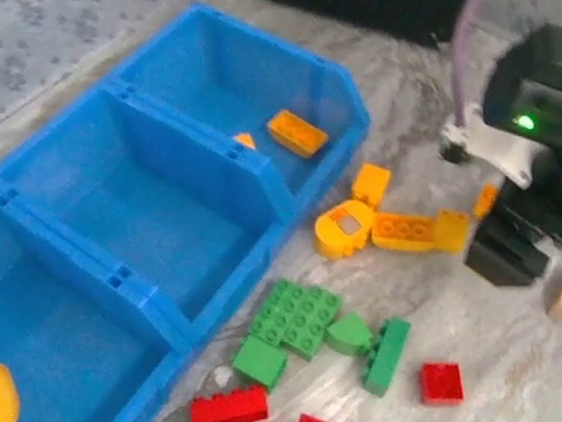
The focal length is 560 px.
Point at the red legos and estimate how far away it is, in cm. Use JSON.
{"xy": [228, 406], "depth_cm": 46.3}
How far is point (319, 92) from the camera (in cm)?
61.9
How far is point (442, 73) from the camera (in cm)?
73.6
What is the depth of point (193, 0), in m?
0.830
